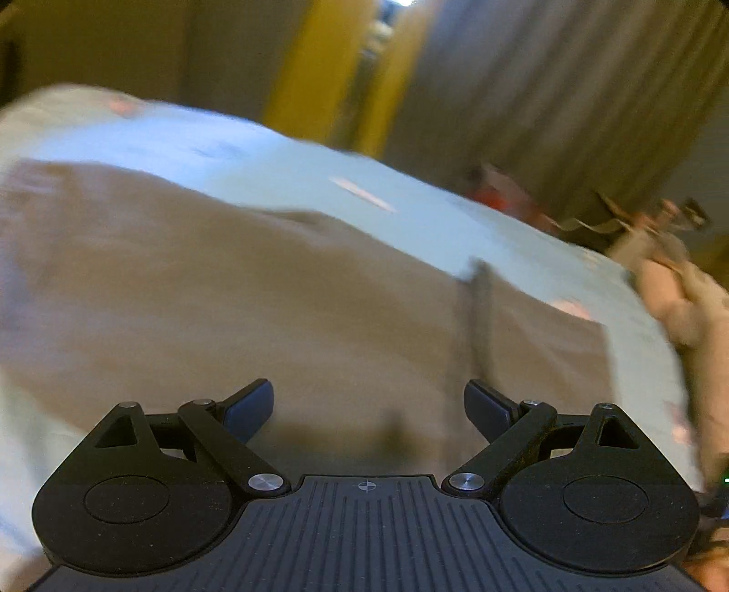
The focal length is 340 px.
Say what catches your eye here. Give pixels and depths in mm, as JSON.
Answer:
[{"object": "pants", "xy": [227, 296], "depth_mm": 228}]

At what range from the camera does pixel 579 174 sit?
1.279 metres

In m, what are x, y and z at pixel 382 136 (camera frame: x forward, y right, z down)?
(1.090, 0.056, -0.562)

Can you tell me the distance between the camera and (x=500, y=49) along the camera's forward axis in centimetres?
85.1

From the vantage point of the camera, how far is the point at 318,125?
1.005 m

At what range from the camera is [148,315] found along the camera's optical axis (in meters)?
0.200

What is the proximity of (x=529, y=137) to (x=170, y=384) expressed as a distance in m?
1.424

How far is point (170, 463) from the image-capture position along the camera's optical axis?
0.060m

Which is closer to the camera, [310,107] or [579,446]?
[579,446]

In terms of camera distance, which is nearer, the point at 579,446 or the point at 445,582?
the point at 445,582

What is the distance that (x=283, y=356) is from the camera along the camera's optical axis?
8.83 inches

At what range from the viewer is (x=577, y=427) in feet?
0.261

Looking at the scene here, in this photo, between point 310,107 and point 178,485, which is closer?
point 178,485

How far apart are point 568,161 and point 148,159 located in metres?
1.528

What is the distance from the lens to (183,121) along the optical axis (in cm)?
36.4

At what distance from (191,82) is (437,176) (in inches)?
37.25

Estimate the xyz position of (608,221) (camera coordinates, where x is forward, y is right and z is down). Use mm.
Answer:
(1251, 1093, -359)

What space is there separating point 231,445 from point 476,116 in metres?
1.277
